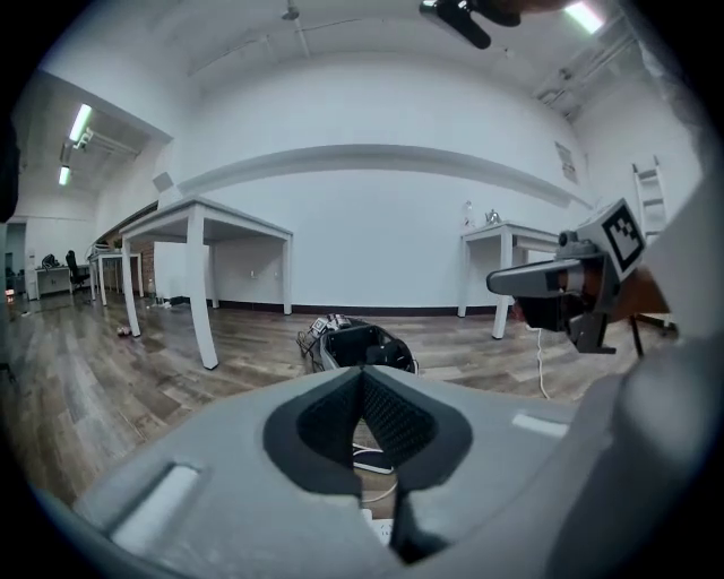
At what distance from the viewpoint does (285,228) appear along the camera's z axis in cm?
133.0

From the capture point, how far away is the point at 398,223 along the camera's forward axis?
1427 mm

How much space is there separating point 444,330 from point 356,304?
29.98 inches

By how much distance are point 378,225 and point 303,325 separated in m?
1.036

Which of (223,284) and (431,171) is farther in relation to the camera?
(223,284)

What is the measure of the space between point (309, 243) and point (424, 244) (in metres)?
1.029

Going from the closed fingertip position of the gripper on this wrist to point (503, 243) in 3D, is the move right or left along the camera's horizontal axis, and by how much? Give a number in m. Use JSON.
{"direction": "right", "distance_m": 0.908}

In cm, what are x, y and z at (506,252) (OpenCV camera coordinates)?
(92.2, -21.0, 88.7)

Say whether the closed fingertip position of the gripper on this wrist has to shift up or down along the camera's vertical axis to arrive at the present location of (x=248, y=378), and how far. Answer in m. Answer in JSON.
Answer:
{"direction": "down", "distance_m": 0.342}

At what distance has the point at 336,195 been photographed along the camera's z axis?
1.418 metres

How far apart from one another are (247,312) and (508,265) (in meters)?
2.201

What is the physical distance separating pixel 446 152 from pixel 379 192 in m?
0.726

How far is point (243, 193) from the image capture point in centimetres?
143.7

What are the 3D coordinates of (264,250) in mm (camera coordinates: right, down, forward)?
(-931, -339, 1496)

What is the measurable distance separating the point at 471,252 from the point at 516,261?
592 millimetres

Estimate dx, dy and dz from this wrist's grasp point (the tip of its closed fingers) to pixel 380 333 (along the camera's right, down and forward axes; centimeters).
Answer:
(8.6, 17.7, 70.1)

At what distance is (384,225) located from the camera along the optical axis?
1.435 metres

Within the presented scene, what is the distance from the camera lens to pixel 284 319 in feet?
4.512

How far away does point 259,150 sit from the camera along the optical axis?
1.232 metres

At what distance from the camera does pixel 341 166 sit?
1.382 meters

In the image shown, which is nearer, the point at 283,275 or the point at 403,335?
the point at 403,335

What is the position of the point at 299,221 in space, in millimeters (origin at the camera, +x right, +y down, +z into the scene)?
(-566, -592, 1458)

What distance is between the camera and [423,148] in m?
1.202

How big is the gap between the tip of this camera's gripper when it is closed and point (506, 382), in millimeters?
823
